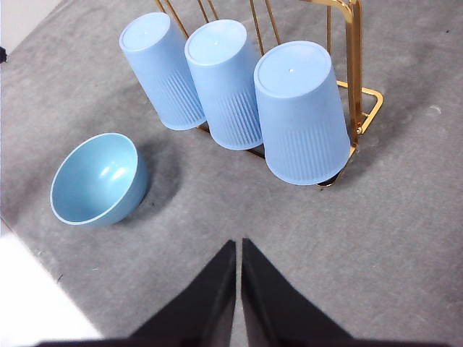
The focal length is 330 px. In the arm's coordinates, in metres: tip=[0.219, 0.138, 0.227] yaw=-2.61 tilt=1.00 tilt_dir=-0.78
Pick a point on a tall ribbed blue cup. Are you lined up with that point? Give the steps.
Tall ribbed blue cup: at (152, 41)
Where the gripper would land, going straight down: (323, 327)
Error right in the image ≈ -0.101 m
Error up in the image ≈ 0.228 m
Image right, in the arm's axes = (cos(yaw), sin(yaw)) = (cos(-2.61), sin(-2.61)) = (-0.862, -0.507)
Image up, in the arm's axes = (-sin(yaw), cos(yaw)) = (0.507, -0.862)
Move = error right × image right + error up × image up = -0.101 × (-0.862, -0.507) + 0.228 × (0.507, -0.862) = (0.203, -0.145) m
Target = tip + move = (0.219, 0.138) + (0.203, -0.145) = (0.422, -0.007) m
Length of the move = √(0.203² + (-0.145)²) = 0.249 m
Lined up (within 0.02 m)? 0.249 ≥ 0.02, so no
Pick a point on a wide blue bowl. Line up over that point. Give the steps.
Wide blue bowl: at (100, 182)
Where the gripper would land, going straight down: (323, 327)
Error right in the image ≈ -0.261 m
Error up in the image ≈ 0.182 m
Image right, in the arm's axes = (cos(yaw), sin(yaw)) = (cos(-2.61), sin(-2.61)) = (-0.862, -0.507)
Image up, in the arm's axes = (-sin(yaw), cos(yaw)) = (0.507, -0.862)
Move = error right × image right + error up × image up = -0.261 × (-0.862, -0.507) + 0.182 × (0.507, -0.862) = (0.317, -0.025) m
Target = tip + move = (0.219, 0.138) + (0.317, -0.025) = (0.536, 0.113) m
Length of the move = √(0.317² + (-0.025)²) = 0.318 m
Lined up already (within 0.02 m)? 0.318 ≥ 0.02, so no
